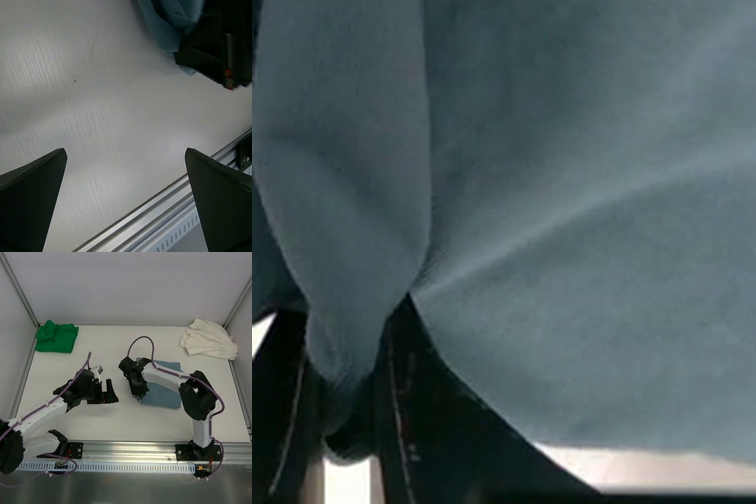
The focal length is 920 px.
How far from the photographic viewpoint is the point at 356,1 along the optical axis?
0.120 meters

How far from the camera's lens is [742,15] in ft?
0.479

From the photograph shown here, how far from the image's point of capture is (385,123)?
13.0 cm

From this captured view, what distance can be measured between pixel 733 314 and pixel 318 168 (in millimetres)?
111

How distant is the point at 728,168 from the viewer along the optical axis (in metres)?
0.172

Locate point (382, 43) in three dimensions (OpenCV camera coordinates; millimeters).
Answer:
(-17, -29, 126)

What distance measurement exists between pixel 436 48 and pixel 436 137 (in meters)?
0.016

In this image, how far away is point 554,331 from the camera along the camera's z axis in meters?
0.192

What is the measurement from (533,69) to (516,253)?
1.56 inches

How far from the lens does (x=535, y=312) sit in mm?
187

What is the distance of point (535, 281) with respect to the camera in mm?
182

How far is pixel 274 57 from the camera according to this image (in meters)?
0.115

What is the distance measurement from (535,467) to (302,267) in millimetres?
52

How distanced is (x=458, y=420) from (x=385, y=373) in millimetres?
17

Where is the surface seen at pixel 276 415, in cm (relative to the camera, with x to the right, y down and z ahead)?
(-2.3, 1.7, 9.1)

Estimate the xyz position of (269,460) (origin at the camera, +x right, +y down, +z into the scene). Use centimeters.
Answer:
(-2.1, 1.9, 8.0)

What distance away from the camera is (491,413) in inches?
3.79

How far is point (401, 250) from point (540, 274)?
0.149 ft
